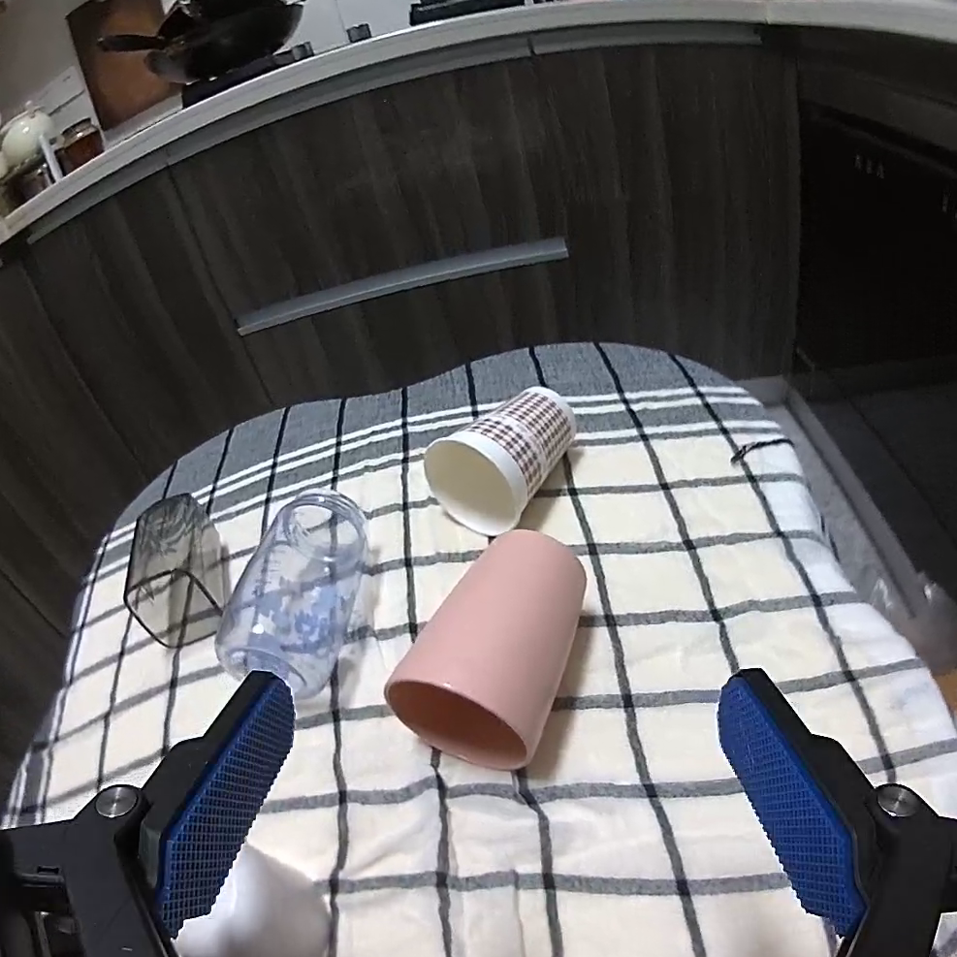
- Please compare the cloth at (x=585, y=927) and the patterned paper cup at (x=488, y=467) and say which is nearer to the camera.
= cloth
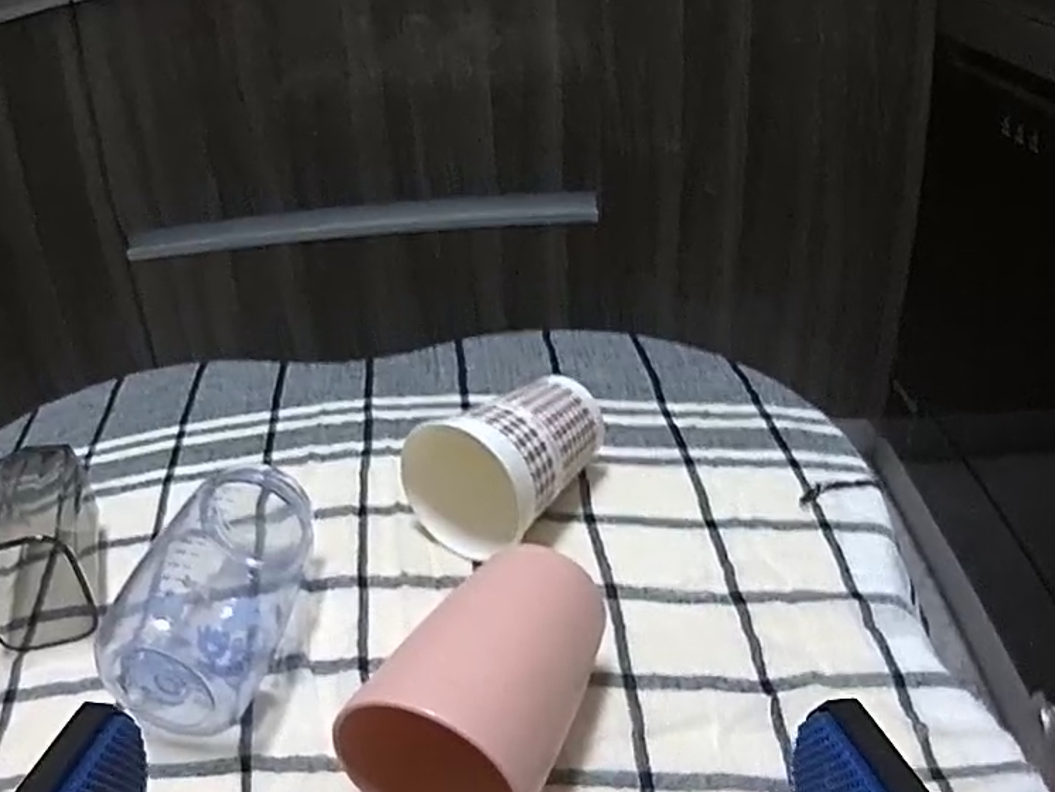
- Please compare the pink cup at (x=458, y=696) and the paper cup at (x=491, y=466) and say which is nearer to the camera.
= pink cup
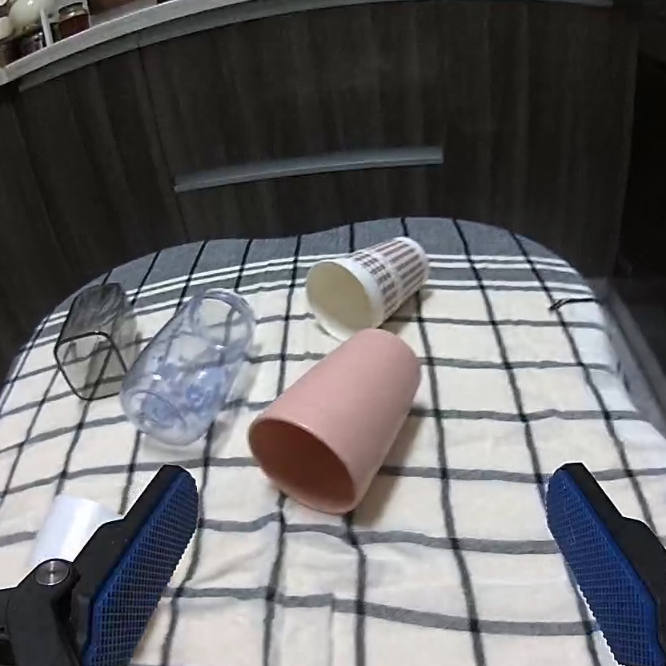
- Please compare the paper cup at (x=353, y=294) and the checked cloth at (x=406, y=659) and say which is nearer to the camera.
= checked cloth
